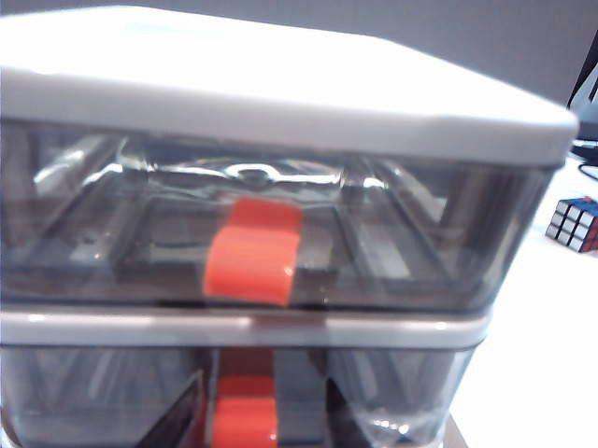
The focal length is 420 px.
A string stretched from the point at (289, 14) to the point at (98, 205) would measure 0.429 metres.
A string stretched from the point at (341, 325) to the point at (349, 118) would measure 0.053 metres.
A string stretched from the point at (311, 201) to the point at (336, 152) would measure 0.014 metres.
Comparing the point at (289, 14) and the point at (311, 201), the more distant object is the point at (289, 14).
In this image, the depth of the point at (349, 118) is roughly 0.081 metres.
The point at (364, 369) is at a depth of 0.118 metres.
